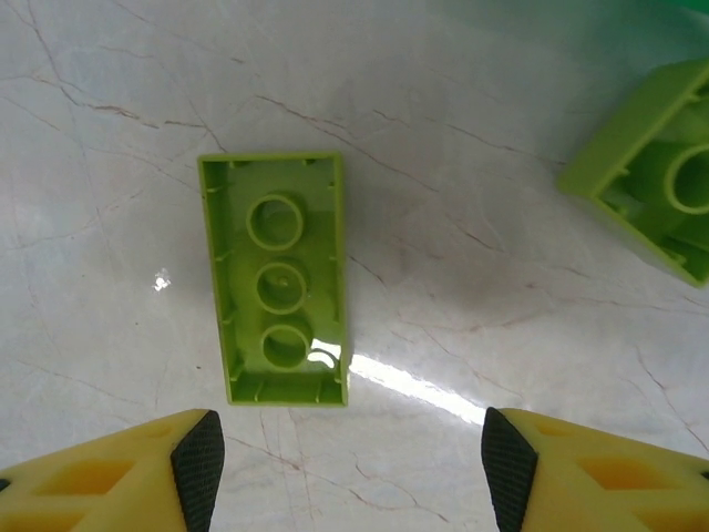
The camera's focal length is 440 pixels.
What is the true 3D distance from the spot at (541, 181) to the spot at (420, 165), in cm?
2.9
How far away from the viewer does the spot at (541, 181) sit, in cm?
10.5
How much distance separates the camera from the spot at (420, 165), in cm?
10.6
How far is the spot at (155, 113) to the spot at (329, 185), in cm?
4.6
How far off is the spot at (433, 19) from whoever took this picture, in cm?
9.6
